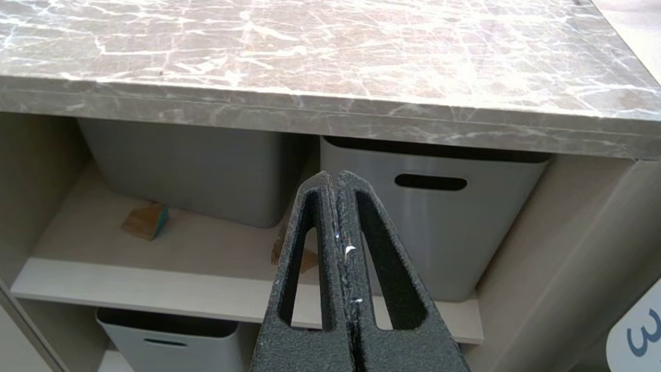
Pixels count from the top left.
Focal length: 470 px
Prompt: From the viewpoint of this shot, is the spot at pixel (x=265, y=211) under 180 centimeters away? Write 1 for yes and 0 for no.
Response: 1

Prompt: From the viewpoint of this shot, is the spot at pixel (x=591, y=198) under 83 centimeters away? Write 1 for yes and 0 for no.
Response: 1

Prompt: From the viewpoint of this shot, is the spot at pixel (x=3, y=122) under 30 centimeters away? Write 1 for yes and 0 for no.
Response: 0

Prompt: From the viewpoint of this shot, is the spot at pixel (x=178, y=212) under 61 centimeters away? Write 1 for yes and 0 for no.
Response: 0

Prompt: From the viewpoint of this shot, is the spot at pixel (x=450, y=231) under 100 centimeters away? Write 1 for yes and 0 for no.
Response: 1

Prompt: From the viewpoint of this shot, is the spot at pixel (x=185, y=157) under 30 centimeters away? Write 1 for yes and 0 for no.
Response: 0

